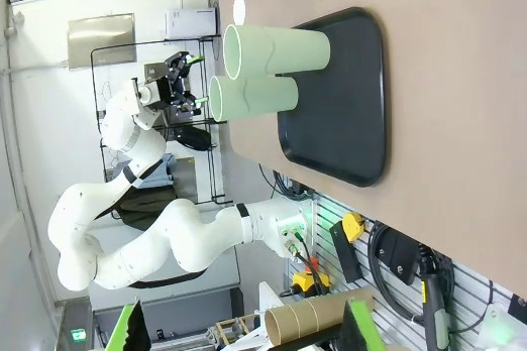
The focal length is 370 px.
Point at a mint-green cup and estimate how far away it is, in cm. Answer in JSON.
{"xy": [251, 96], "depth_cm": 63.9}
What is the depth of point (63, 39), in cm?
368.8
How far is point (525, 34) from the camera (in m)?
0.228
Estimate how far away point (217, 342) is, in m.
3.500
